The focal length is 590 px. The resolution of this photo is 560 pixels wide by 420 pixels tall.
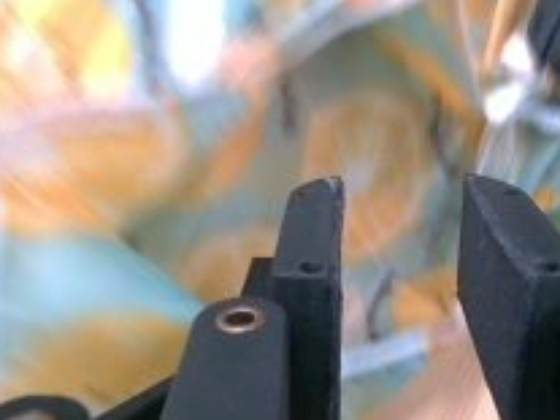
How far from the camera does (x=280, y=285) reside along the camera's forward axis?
7.7 centimetres

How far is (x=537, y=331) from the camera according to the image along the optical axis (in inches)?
2.90

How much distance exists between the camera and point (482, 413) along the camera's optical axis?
18.5 cm

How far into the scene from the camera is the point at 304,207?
97 mm

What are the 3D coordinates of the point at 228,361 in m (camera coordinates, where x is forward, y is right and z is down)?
(0.064, -0.005, 0.016)

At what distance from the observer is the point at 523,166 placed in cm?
19.0

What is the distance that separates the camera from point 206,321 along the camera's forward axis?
7.1 centimetres

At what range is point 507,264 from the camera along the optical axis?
0.080 meters

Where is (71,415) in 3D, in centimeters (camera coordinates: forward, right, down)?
(6.1, -2.0, 2.0)

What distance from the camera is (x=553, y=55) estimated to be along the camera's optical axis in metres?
0.163

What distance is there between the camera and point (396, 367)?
0.193 metres
